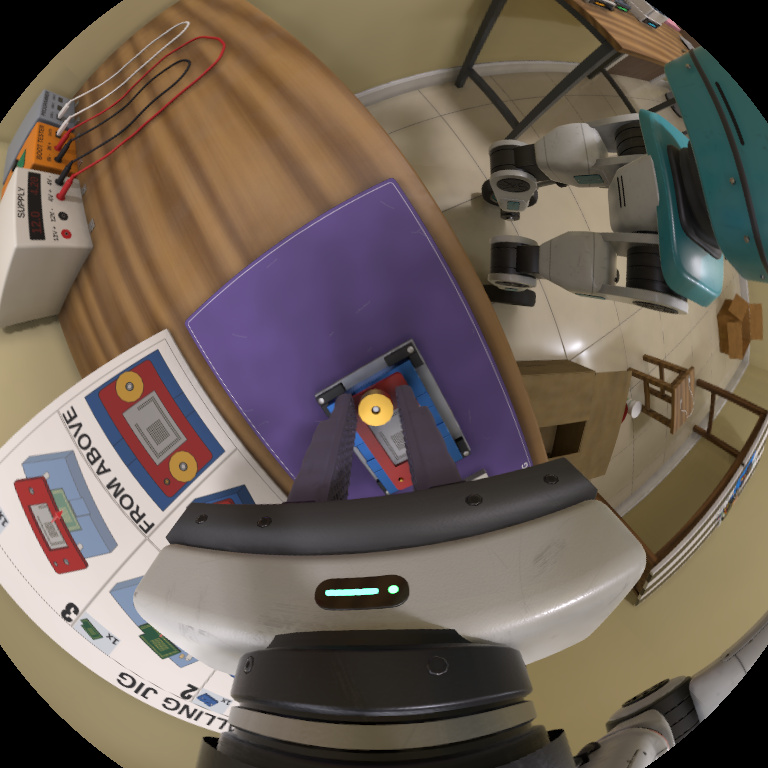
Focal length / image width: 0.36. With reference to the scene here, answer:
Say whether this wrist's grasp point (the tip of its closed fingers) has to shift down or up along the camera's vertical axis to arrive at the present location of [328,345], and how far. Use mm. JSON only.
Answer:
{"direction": "up", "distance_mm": 47}

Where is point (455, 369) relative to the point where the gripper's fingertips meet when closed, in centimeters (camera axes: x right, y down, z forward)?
(6.8, -2.8, 3.0)

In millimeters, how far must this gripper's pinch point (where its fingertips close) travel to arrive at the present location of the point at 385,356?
43

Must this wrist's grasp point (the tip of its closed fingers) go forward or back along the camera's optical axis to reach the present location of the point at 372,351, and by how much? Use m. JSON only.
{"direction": "forward", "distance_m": 0.023}

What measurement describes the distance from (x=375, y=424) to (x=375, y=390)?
25mm

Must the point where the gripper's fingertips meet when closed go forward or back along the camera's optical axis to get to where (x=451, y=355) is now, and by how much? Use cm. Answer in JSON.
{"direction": "forward", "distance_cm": 2.6}

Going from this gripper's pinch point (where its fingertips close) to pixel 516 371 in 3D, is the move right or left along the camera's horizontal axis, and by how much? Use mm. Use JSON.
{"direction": "right", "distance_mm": 133}

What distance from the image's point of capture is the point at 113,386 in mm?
164

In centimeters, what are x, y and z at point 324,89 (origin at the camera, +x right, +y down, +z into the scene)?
(-5.7, -28.2, 15.6)

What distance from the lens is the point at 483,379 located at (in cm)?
24.1

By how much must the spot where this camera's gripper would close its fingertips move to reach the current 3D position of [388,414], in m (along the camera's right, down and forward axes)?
(0.009, 0.007, -0.009)

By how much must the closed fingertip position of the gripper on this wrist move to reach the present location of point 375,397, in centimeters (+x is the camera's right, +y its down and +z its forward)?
(0.0, -0.6, -1.3)

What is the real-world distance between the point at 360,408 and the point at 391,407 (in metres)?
0.022

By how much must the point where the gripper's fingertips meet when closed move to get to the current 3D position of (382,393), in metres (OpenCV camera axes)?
(0.005, -0.009, -0.010)

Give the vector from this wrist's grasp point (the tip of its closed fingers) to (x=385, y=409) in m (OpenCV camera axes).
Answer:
(0.007, 0.003, -0.010)

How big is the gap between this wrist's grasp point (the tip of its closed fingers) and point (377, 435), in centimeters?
3.4

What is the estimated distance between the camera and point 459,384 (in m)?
0.241

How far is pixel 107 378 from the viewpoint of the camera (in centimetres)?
16.0

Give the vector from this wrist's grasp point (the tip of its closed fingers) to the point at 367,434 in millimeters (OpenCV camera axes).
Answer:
(-7, 26, 16)

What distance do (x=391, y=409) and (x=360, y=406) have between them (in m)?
0.022
